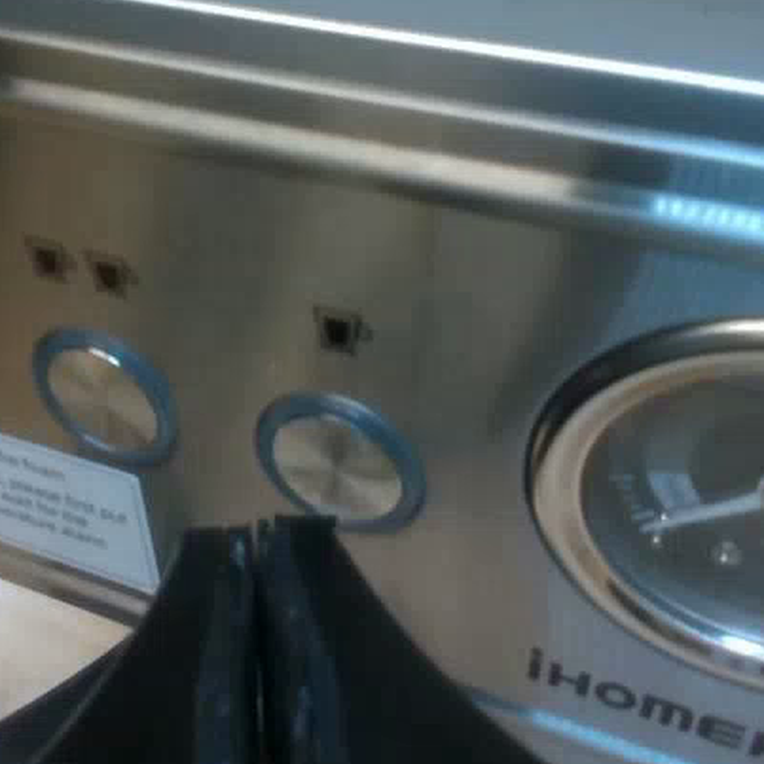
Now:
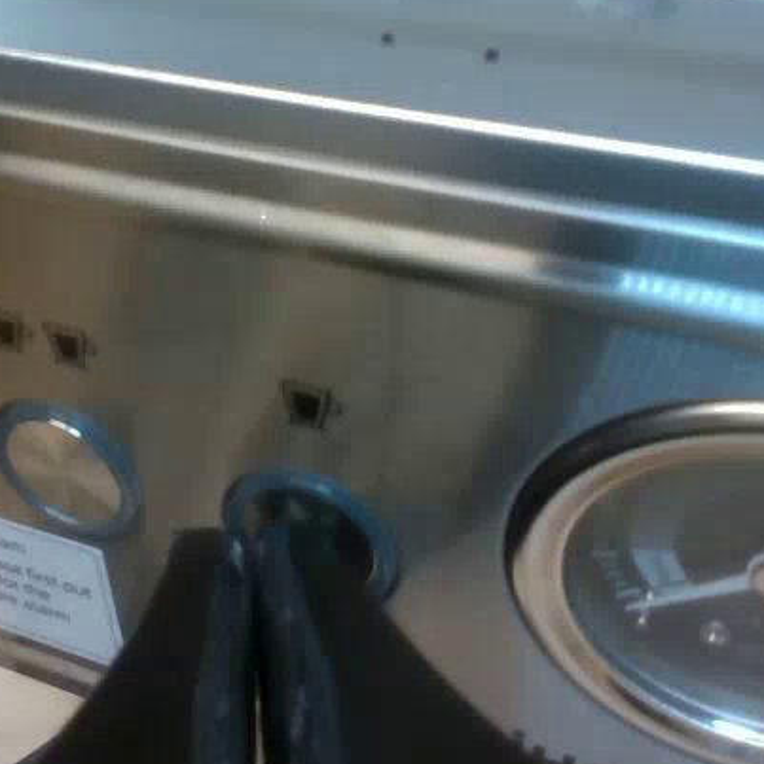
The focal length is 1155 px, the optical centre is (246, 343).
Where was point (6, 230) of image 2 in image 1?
[51, 161]
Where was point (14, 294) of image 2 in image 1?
[57, 225]
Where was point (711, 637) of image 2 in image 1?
[723, 557]
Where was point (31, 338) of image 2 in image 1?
[73, 267]
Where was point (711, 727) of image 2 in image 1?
[721, 642]
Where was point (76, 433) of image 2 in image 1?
[115, 361]
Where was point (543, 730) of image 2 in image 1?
[559, 650]
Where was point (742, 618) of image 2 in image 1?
[752, 538]
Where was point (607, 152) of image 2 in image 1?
[632, 78]
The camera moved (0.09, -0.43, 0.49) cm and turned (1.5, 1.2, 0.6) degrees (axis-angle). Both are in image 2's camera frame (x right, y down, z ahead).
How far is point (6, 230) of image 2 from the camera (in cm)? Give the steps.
Match in image 1: (51, 161)
Lens distortion: small
With the camera's turn undone = (51, 161) rotated by (-1.5, -1.2, -0.6) degrees = (25, 193)
Parallax in y = 193 - 230 = -37 px
Pixels from centre = 193 - 343 = -150 px
Depth = (focal length · move down - pixels from centre · move ahead) / parallax = (1155 · (-0.43) - (-150) · 0.49) / (-37) = (-496.65 - (-73.5)) / (-37) = -423.15 / (-37) = 11.4 cm
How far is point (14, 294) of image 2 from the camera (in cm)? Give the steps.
Match in image 1: (57, 225)
Lens distortion: small
With the camera's turn undone = (57, 225) rotated by (-1.5, -1.2, -0.6) degrees = (31, 257)
Parallax in y = 257 - 294 = -37 px
Pixels from centre = 257 - 343 = -86 px
Depth = (focal length · move down - pixels from centre · move ahead) / parallax = (1155 · (-0.43) - (-86) · 0.49) / (-37) = (-496.65 - (-42.14)) / (-37) = -454.51 / (-37) = 12.3 cm
